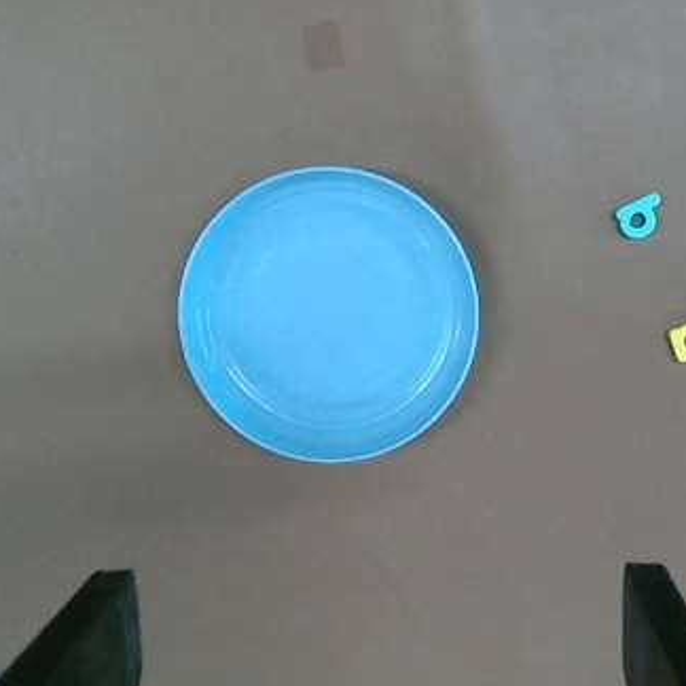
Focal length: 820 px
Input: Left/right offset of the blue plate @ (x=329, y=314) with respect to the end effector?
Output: 6.4cm to the left
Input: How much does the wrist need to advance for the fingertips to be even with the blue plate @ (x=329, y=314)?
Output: 39.8cm
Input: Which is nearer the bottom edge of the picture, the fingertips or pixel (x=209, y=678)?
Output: pixel (x=209, y=678)
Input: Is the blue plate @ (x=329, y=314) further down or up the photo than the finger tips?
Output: up
